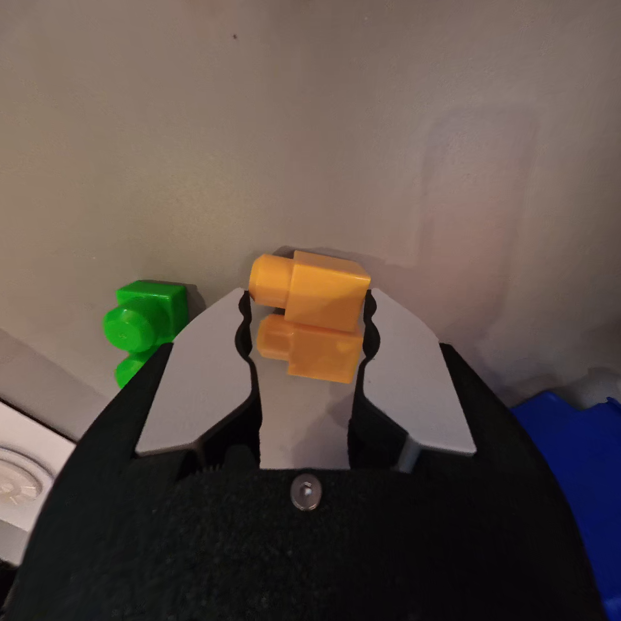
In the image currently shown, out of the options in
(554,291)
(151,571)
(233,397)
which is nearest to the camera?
(151,571)

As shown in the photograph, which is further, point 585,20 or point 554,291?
point 554,291

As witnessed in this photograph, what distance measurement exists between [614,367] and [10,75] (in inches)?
15.14

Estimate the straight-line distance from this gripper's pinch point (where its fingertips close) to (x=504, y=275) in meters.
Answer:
0.118

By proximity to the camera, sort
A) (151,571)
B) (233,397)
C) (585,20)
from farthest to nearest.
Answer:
(585,20) → (233,397) → (151,571)

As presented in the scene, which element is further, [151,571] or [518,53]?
[518,53]

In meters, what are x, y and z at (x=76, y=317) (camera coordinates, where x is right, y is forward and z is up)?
(-0.158, 0.175, -0.005)

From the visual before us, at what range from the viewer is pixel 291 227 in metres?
0.147

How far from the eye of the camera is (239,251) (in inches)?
6.06

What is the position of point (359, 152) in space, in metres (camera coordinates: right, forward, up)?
(0.025, 0.132, 0.080)

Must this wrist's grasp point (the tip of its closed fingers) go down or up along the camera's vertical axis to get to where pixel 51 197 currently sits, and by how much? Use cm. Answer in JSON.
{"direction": "up", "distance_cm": 5.3}

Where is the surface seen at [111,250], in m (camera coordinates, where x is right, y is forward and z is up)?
(-0.119, 0.155, 0.036)

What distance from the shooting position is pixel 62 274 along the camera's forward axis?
16.3 centimetres

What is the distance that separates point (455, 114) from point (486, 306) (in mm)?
108

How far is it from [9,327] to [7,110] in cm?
13.5

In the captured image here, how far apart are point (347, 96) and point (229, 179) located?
0.070 meters

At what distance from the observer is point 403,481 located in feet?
0.165

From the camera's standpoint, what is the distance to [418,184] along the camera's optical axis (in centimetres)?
13.7

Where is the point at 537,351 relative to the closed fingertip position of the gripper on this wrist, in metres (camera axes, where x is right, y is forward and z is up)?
(0.154, 0.033, -0.037)

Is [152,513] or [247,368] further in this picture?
[247,368]

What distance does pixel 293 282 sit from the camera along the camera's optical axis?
0.125m

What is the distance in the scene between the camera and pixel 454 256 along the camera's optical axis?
0.152 meters

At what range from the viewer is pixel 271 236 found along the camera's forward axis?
150 mm

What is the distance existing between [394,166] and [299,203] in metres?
0.052

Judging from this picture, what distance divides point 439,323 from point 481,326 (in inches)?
1.08

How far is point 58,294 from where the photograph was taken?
0.552 feet

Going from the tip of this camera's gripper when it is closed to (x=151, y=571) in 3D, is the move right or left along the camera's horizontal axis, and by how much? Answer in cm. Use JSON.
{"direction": "left", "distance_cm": 2.3}
